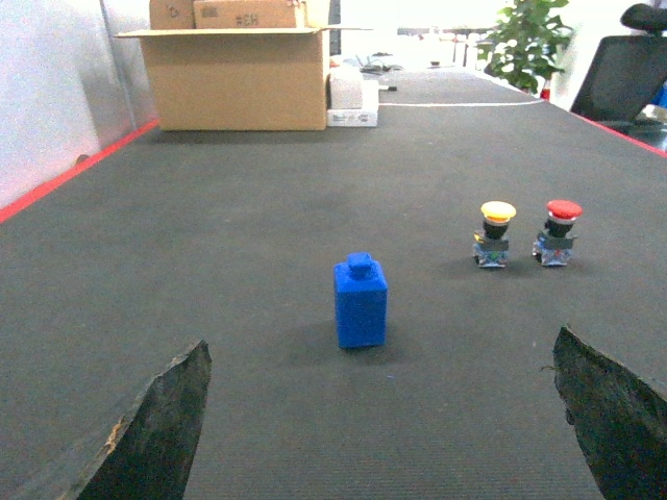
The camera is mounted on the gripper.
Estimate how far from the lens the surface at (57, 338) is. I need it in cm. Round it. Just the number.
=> 43
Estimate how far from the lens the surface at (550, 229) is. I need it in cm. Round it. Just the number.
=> 52
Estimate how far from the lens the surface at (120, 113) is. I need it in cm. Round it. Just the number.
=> 109
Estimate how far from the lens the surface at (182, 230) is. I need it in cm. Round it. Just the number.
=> 64
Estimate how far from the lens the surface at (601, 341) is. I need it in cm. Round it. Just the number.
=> 42
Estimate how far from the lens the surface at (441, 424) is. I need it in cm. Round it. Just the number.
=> 34
